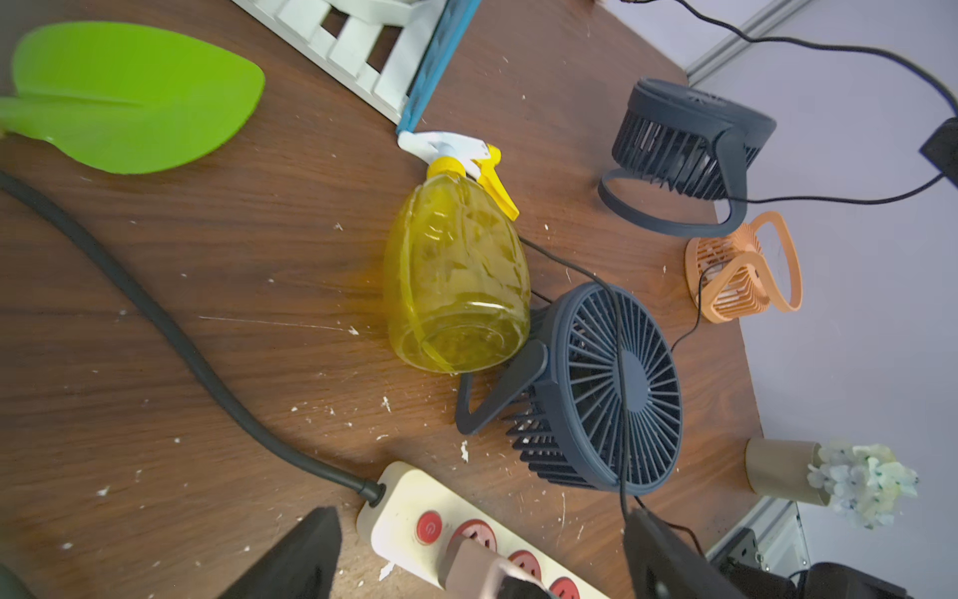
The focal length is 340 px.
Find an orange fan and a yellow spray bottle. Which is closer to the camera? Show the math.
Orange fan: at (740, 290), depth: about 45.3 cm
Yellow spray bottle: at (457, 269), depth: about 17.7 cm
Compare the depths: 17.7 < 45.3
Closer: yellow spray bottle
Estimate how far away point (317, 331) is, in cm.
20.9
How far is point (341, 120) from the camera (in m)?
0.24
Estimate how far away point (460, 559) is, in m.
0.18
